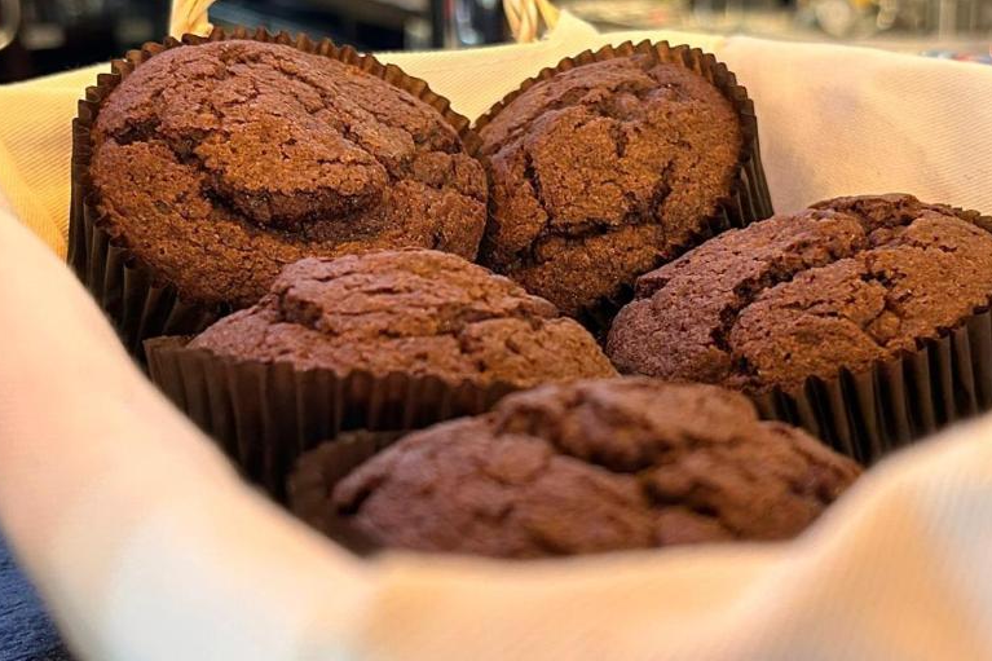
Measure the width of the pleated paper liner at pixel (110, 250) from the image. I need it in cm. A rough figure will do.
6 cm
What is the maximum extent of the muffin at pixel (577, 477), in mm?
74 mm
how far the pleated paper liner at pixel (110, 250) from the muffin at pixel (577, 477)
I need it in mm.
118 mm
